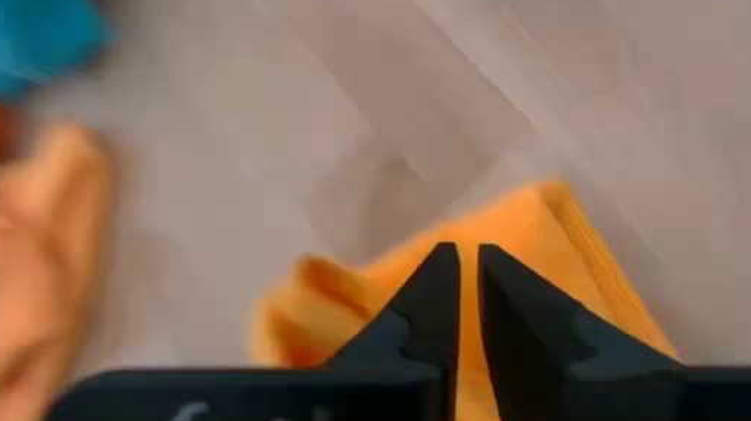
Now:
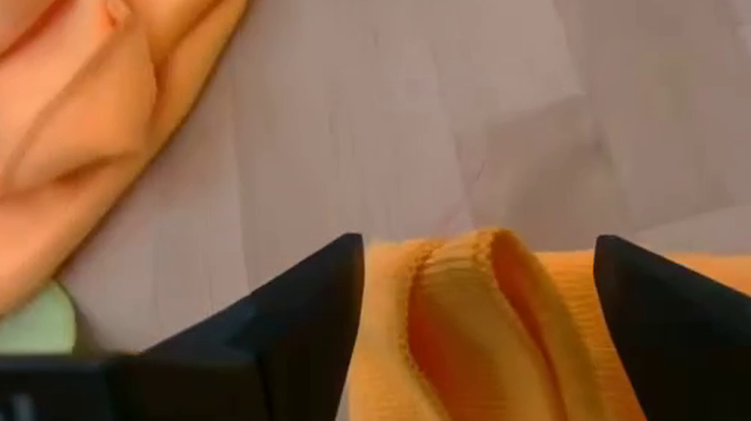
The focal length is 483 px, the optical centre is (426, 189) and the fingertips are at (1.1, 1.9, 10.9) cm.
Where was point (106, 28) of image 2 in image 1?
out of view
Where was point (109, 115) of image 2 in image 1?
[22, 313]
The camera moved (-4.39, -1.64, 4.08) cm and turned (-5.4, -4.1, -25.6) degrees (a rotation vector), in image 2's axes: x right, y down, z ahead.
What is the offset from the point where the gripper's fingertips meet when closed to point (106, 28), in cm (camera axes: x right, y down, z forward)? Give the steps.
Match in image 1: out of view, so can't triangulate
Depth by eye: about 20.0 cm
Right of the camera: about -13.5 cm
Down from the camera: about -6.8 cm
From the fingertips = (right, down, depth) - fingertips = (-13.5, -6.8, 20.0) - (1.1, 1.9, 10.9) = (-14.6, -8.7, 9.1) cm
Would closing now pinch that exact spot? no
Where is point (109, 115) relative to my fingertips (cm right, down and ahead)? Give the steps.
Match in image 1: (22, 313)
Lens distortion: small
Without the rotation = (22, 313) rotated by (5.4, 4.1, 25.6) degrees = (74, 94)
Shift in x = 74 - 109 = -35 px
Pixels from centre = 74 - 426 = -352 px
Depth = (focal length * move right - pixels from centre * move ahead) / shift = (483 * (-4.39) - (-352) * 4.08) / (-35) = (-2120.37 - (-1436.16)) / (-35) = -684.21 / (-35) = 19.5 cm
Right of the camera: about -13.0 cm
Down from the camera: about -3.0 cm
From the fingertips = (right, down, depth) - fingertips = (-13.0, -3.0, 19.5) - (1.1, 1.9, 10.9) = (-14.1, -4.9, 8.6) cm
Would closing now pinch that exact spot? no
